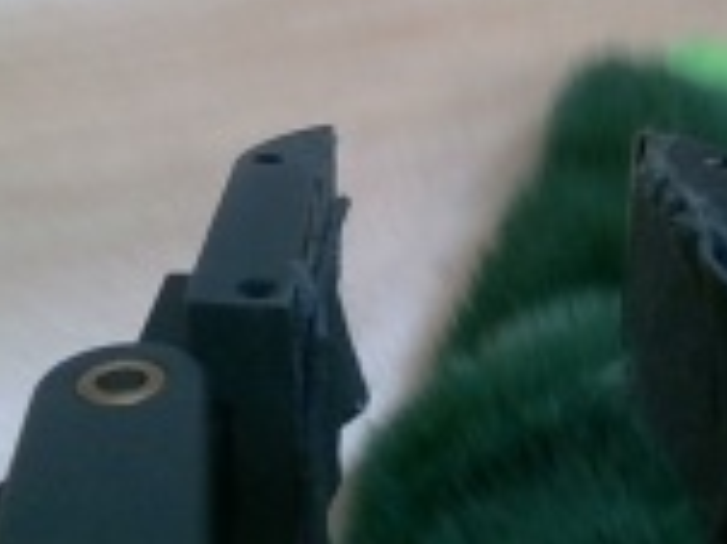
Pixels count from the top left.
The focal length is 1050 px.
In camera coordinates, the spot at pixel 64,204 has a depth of 145 millimeters.
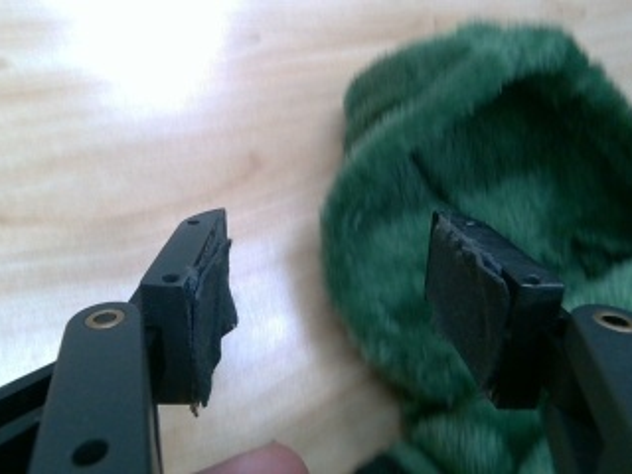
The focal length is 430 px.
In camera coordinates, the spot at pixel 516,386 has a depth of 76 millimeters.
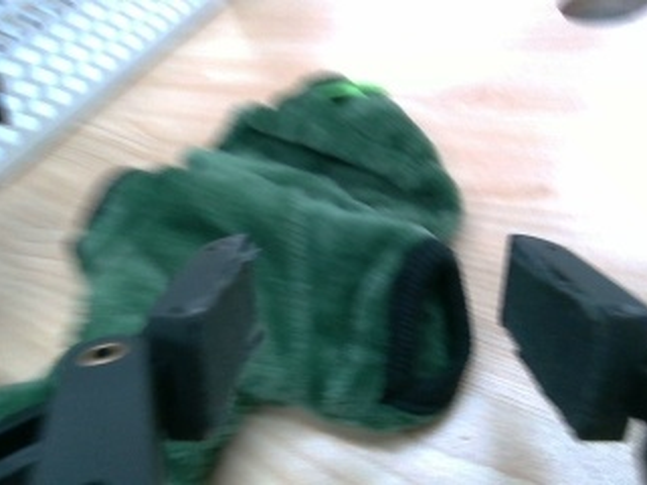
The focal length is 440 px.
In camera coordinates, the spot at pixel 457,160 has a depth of 205 millimeters.
